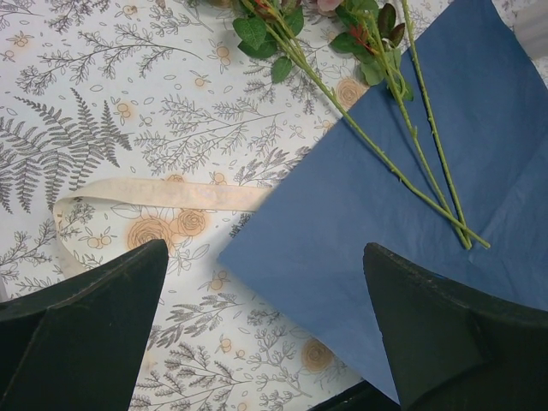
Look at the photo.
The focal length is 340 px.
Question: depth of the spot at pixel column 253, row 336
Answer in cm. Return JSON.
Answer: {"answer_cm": 34.7}

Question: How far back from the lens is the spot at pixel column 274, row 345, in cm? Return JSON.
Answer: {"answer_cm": 35.5}

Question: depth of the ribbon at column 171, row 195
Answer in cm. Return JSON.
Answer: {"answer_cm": 32.1}

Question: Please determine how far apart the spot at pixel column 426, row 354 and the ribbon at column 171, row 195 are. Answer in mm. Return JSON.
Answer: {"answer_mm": 272}

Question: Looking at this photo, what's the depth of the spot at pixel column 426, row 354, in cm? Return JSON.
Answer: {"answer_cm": 9.1}

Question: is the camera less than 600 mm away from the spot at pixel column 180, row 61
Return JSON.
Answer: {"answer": true}

